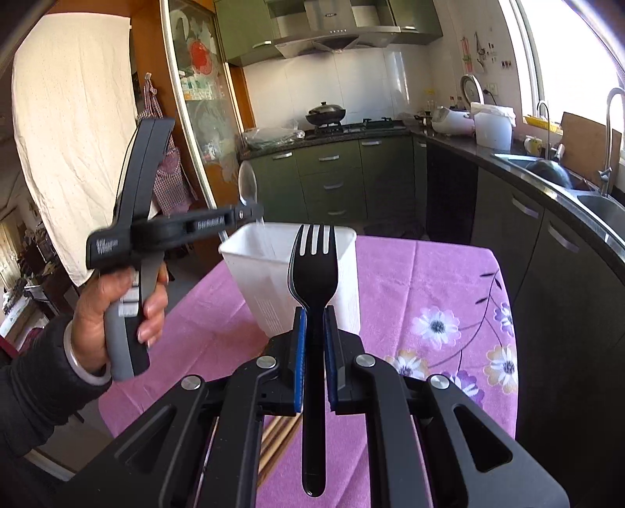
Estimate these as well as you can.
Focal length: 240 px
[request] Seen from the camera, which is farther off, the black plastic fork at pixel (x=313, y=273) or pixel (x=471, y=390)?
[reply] Pixel (x=471, y=390)
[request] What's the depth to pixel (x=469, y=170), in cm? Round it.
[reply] ~81 cm
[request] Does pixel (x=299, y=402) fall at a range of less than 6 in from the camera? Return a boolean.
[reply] True
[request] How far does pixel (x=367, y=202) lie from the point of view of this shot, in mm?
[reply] ~1804 mm
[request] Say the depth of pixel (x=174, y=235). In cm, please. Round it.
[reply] ~15 cm
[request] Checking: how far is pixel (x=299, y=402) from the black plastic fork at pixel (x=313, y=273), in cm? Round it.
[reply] ~8 cm
